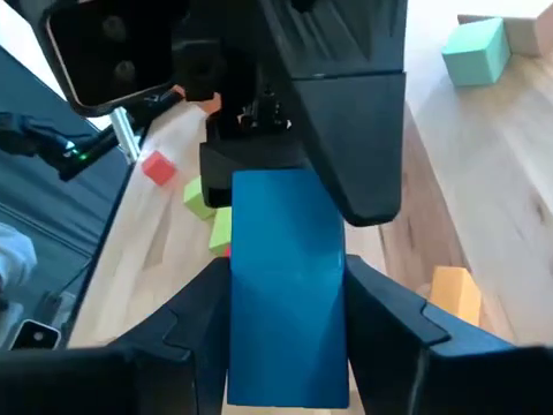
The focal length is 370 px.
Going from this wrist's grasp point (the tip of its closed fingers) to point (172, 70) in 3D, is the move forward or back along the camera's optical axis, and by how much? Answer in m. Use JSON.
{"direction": "forward", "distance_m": 0.037}

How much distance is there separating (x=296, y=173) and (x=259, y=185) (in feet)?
0.04

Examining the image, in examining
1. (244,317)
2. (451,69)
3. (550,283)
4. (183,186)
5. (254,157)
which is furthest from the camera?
(183,186)

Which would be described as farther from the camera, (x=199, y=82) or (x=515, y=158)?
(x=515, y=158)

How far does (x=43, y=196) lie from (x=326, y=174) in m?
2.41

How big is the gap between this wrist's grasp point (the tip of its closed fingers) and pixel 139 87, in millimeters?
94

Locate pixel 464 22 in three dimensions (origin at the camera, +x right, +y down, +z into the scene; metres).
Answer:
(0.136, -0.135, 0.280)

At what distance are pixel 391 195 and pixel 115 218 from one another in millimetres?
498

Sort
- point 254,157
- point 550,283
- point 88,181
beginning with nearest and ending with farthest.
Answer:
point 254,157
point 550,283
point 88,181

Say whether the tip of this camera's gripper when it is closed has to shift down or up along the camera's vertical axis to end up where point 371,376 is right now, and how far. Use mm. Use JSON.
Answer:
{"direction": "down", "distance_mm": 17}

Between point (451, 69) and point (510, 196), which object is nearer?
point (510, 196)

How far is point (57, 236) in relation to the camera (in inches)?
81.25

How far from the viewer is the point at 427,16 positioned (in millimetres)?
356

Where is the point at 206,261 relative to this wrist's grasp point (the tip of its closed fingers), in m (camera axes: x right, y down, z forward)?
(-0.068, 0.030, 0.229)

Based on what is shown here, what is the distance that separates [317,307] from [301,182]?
0.108ft

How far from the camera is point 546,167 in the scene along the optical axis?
0.21 meters

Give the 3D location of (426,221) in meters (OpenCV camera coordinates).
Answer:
(0.091, 0.009, 0.234)

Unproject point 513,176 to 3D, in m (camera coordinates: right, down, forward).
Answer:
(0.133, -0.017, 0.220)

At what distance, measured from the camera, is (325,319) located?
9.3 centimetres

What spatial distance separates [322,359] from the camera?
9.1cm

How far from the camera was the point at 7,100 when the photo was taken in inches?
77.13

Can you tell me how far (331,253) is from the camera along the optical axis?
96mm

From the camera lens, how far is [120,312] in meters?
0.37

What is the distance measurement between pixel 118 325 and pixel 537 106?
38.3cm

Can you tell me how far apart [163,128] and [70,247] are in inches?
72.74

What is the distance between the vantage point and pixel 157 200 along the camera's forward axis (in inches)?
18.40

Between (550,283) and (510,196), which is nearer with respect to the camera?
(550,283)
